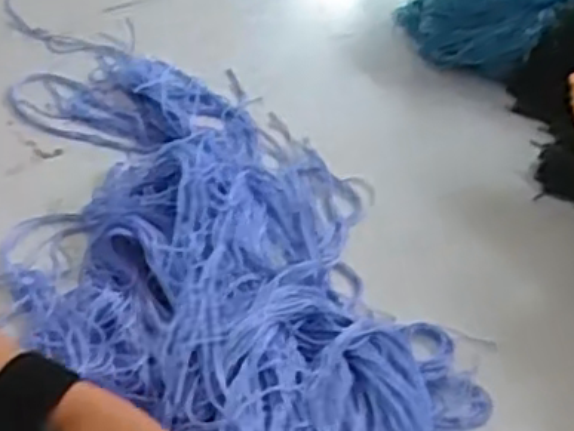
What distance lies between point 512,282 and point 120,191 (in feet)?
0.822

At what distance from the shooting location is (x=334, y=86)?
0.708 metres

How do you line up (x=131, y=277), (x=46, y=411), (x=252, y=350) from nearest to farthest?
(x=46, y=411)
(x=252, y=350)
(x=131, y=277)

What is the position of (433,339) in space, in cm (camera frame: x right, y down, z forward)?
(8.1, 7.0, 52.1)

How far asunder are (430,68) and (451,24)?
4.3 centimetres

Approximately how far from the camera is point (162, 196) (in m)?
0.525

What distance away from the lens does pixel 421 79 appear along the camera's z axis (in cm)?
73.0

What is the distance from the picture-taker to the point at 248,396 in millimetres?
422

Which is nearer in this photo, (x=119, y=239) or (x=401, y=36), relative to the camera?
(x=119, y=239)

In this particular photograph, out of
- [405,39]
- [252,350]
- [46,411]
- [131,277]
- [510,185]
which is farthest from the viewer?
[405,39]

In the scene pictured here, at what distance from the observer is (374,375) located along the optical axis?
46.5 centimetres

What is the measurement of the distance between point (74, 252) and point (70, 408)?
26.3 centimetres

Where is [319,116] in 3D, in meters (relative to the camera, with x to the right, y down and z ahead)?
(0.023, -0.077, 0.680)

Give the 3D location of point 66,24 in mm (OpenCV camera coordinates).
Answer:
(-187, -164, 712)

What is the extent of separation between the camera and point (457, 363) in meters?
0.507

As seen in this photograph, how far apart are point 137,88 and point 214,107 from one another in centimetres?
5.9

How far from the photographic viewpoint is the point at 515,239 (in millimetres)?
603

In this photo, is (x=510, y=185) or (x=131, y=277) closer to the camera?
(x=131, y=277)

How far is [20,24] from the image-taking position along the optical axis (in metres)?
0.683

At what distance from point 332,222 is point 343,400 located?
0.154m

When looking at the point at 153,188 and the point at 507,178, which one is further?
the point at 507,178

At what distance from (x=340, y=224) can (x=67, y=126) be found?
0.206 meters

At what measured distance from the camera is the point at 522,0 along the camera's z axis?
693 millimetres
